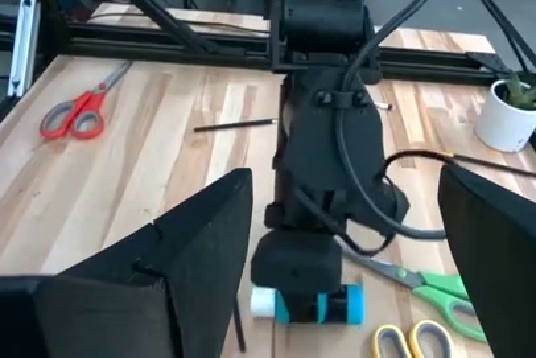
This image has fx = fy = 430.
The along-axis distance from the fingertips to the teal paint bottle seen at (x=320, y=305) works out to 19.3 cm.
